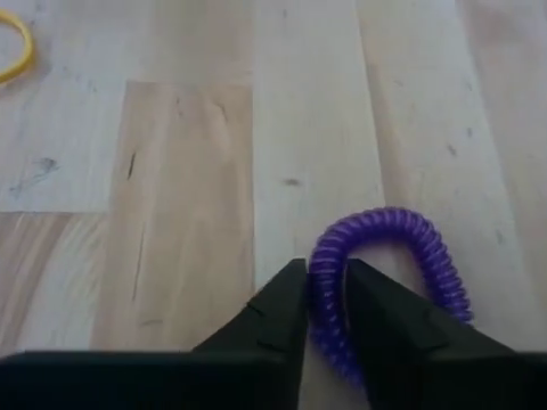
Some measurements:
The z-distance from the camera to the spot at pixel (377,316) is 3.0 in.
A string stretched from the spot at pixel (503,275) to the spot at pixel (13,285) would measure 5.5 in.
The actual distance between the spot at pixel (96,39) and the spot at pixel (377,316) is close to 4.9 in.
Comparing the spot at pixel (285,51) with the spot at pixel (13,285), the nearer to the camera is the spot at pixel (13,285).
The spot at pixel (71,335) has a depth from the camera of 3.8 in.
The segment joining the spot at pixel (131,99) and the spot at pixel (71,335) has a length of 2.8 in.
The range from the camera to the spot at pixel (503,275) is 4.4 in.
